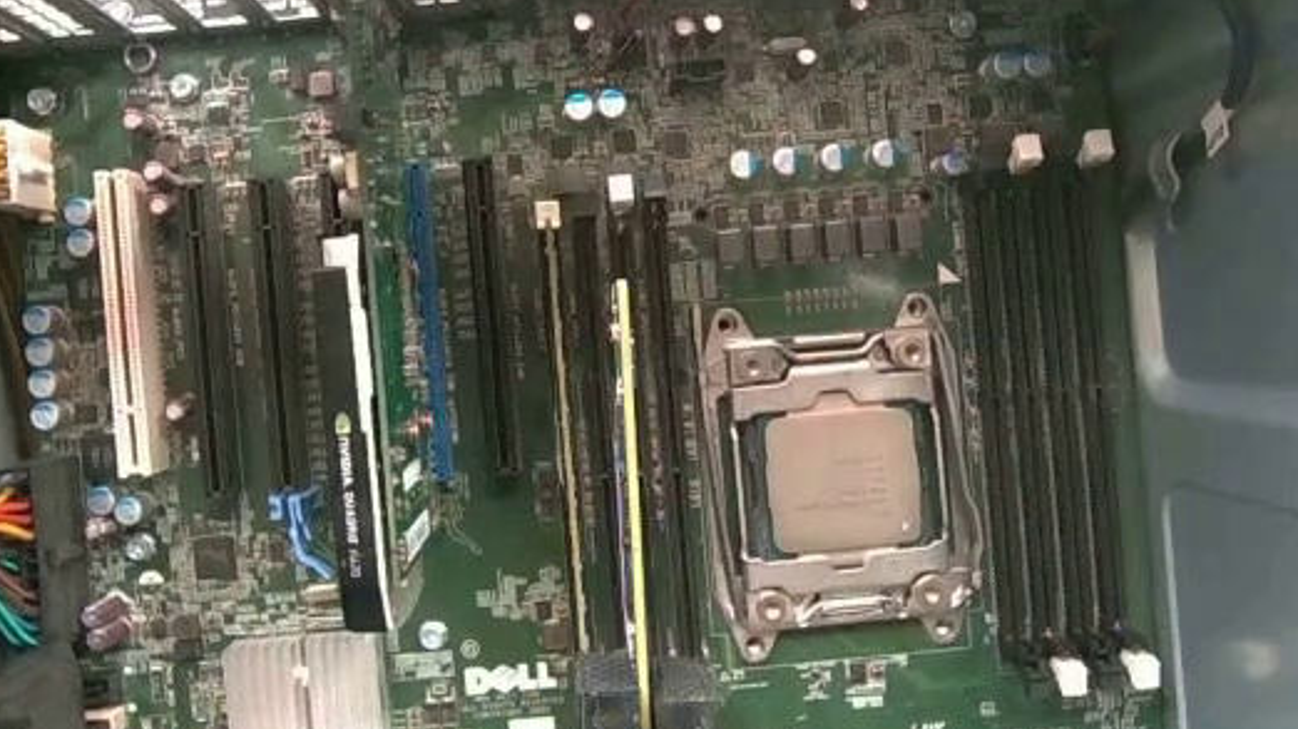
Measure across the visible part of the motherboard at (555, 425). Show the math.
True size ≈ 30.5 cm
Edges: (80, 460), (1129, 383)
Size in pixels = √((1129 - 80)² + (460 - 383)²) = 1052 px
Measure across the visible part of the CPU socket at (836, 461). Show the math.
True size ≈ 8.3 cm
Edges: (824, 336), (853, 623)
Size in pixels = √((853 - 824)² + (623 - 336)²) = 288 px
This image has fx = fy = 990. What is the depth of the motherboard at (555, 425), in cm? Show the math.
Depth = focal length · true size / size in pixels = 990 · 30.5 / 1052 = 28.7 cm
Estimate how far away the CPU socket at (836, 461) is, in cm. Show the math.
Depth = focal length · true size / size in pixels = 990 · 8.3 / 288 = 28.5 cm
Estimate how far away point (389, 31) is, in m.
0.256
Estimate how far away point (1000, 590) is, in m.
0.285
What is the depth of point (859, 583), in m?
0.281
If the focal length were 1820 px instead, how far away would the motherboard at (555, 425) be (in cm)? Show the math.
Depth = focal length · true size / size in pixels = 1820 · 30.5 / 1052 = 52.8 cm
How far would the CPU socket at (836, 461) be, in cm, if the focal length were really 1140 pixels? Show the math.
Depth = focal length · true size / size in pixels = 1140 · 8.3 / 288 = 32.9 cm
